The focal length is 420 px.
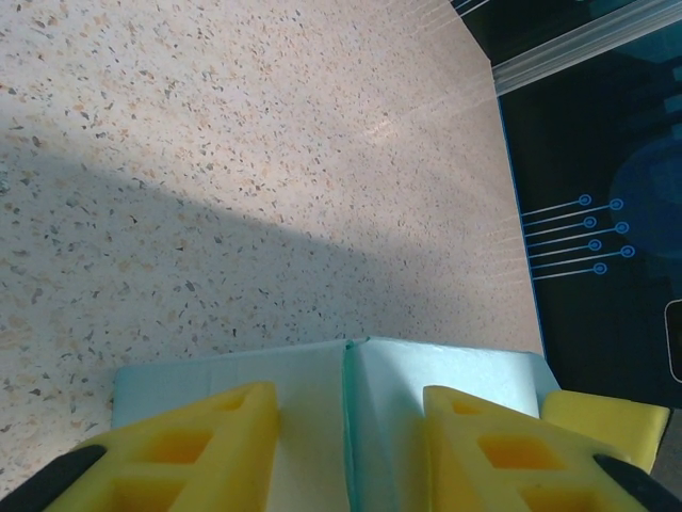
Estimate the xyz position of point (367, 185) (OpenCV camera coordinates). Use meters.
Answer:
(0.019, -0.051, 0.303)

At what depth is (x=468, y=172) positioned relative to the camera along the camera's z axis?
19.49 inches

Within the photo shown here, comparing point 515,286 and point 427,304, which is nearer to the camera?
point 427,304

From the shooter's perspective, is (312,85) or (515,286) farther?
(515,286)

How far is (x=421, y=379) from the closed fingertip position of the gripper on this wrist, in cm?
2.0

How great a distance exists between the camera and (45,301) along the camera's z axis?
0.13 meters

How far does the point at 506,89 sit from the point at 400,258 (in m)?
0.56

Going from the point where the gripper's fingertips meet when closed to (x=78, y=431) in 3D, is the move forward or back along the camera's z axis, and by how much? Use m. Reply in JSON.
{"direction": "forward", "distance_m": 0.038}

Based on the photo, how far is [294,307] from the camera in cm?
21.9

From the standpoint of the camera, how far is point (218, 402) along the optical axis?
0.262 feet

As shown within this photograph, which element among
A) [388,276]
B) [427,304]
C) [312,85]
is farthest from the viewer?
[427,304]

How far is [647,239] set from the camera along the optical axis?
0.59 metres

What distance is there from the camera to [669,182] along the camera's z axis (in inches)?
22.89

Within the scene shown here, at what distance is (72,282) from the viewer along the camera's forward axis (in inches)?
5.44

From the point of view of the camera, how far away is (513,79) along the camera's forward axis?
0.72 metres

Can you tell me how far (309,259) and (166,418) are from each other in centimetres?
16.6

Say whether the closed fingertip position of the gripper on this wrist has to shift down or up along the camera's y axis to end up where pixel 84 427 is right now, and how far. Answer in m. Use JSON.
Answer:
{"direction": "down", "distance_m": 0.021}

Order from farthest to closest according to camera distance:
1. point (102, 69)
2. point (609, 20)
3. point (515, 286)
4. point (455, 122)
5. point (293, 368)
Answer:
1. point (609, 20)
2. point (515, 286)
3. point (455, 122)
4. point (102, 69)
5. point (293, 368)

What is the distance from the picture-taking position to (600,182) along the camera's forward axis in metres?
0.64

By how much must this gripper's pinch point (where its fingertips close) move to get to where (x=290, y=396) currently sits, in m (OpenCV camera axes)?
(-0.013, -0.003, -0.001)

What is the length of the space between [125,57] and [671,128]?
0.71 metres

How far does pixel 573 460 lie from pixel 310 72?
26.9 centimetres

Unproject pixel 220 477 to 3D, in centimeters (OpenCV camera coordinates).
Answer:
(-1.7, 3.1, 5.8)

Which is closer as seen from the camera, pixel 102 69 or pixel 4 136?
pixel 4 136

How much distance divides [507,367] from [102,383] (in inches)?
5.50

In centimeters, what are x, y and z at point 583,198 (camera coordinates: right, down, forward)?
(38.1, -8.9, 64.7)

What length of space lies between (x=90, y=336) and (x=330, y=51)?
251 millimetres
